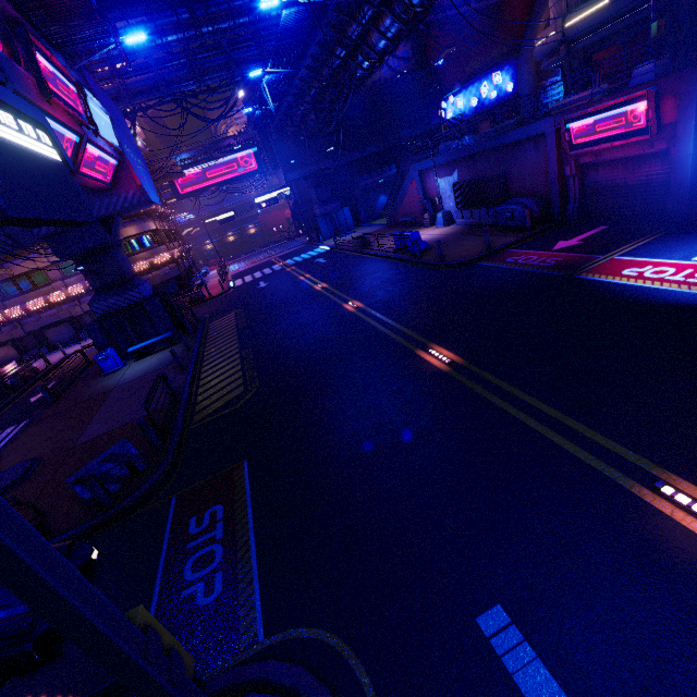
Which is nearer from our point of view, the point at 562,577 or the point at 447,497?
the point at 562,577

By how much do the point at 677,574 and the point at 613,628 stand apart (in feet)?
3.43

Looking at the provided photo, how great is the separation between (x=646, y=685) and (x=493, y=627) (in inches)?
54.5

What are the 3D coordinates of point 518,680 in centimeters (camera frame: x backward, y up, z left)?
(-367, -350, -180)

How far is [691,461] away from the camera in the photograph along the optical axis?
5.12m

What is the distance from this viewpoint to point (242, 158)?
5303 centimetres

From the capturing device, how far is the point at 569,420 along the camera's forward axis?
6.48 m

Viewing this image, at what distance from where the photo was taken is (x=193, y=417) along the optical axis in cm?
1155

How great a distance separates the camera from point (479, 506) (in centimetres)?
554

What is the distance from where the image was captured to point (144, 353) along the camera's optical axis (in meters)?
20.2

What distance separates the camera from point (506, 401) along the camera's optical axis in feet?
24.5

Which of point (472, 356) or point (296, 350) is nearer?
point (472, 356)

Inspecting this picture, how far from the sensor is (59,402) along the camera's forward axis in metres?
17.3

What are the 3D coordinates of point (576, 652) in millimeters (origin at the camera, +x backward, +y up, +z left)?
(-3717, -3246, -2433)

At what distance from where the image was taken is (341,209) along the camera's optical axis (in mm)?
41281

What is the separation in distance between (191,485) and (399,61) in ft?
161

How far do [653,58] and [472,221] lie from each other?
433 inches

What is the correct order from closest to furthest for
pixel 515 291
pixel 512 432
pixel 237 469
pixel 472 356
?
pixel 512 432
pixel 237 469
pixel 472 356
pixel 515 291

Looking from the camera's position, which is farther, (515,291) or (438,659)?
(515,291)

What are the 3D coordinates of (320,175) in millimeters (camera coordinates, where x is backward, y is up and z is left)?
(-39531, 19580, 3150)

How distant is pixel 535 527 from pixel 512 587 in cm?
94

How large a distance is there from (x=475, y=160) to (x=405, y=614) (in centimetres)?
2363

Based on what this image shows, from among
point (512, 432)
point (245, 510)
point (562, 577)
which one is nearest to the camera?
point (562, 577)
